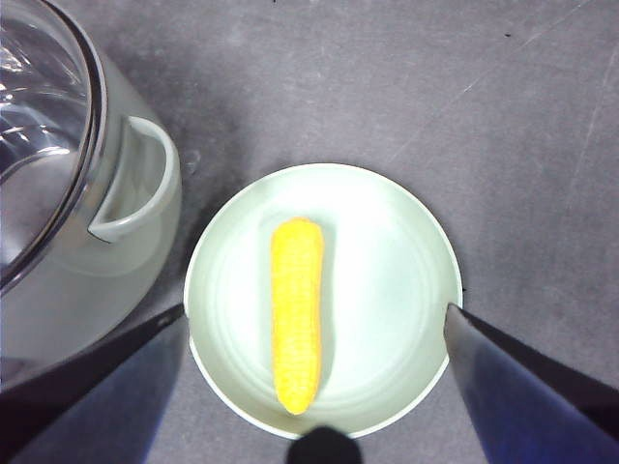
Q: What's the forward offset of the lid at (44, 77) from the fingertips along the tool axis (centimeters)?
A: 23.5 cm.
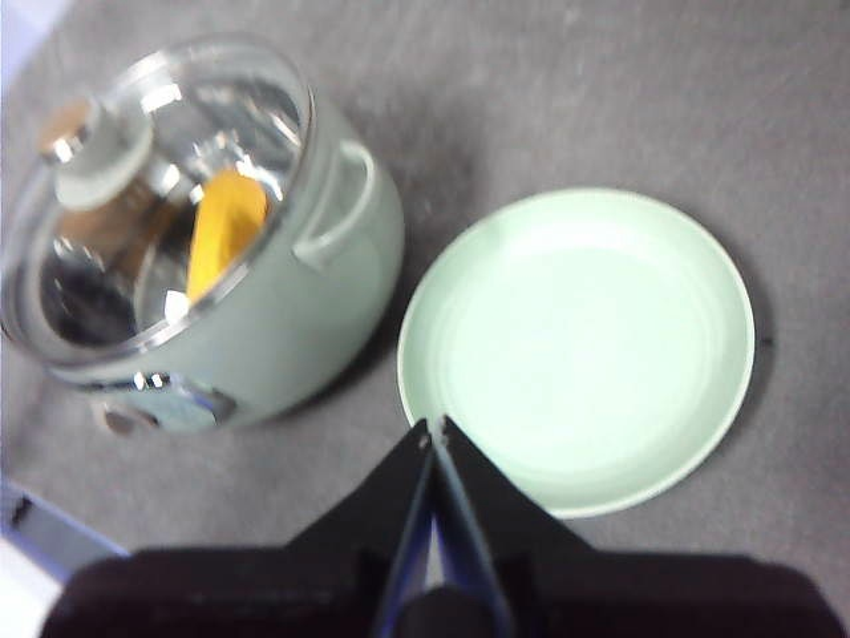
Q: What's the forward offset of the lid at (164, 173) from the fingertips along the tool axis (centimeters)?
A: 34.7 cm.
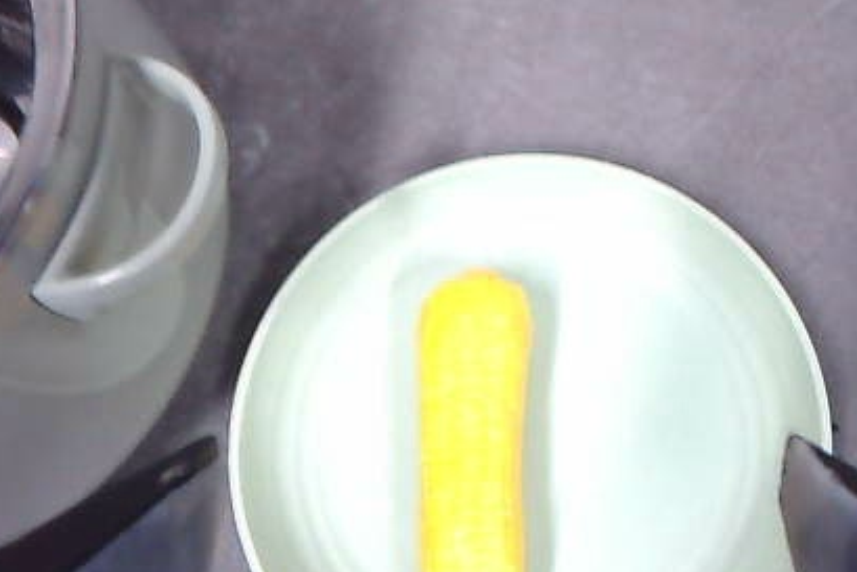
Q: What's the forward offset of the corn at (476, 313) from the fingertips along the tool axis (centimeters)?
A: 17.6 cm.
